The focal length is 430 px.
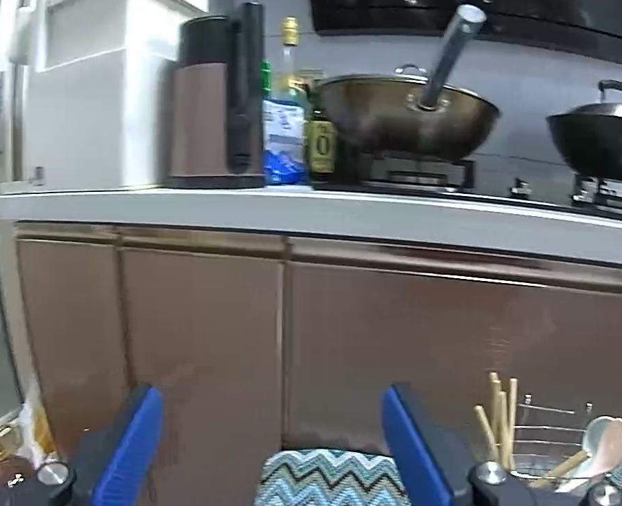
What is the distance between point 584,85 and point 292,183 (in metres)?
0.802

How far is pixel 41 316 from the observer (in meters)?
0.661

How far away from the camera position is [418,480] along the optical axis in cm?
8.4

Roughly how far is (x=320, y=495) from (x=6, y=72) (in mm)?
1041

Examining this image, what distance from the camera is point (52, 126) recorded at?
576 millimetres

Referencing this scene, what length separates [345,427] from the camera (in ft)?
1.787

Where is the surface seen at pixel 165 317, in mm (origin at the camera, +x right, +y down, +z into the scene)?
(-211, 93, 583)

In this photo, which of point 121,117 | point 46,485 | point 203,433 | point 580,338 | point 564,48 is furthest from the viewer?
point 564,48

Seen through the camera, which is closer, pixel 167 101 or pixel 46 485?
pixel 46 485

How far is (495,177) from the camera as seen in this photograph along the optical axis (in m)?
0.963

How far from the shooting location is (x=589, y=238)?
1.353 feet

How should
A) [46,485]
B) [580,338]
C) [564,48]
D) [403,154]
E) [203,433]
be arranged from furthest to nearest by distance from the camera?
[564,48] → [403,154] → [203,433] → [580,338] → [46,485]

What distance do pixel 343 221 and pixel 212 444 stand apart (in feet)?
1.338

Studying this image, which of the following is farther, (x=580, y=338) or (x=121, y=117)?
(x=121, y=117)

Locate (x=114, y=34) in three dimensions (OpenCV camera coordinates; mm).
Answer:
(-288, -339, 532)

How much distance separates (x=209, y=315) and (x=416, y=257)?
28.6cm

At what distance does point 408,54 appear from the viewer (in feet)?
3.145

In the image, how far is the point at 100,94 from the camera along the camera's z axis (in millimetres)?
541

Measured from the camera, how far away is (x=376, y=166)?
821mm

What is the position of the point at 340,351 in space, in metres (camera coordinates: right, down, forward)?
(0.038, 0.123, 0.524)

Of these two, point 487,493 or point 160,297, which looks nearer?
point 487,493

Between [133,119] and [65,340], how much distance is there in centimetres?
40.9

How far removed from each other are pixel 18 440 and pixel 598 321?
1.104m
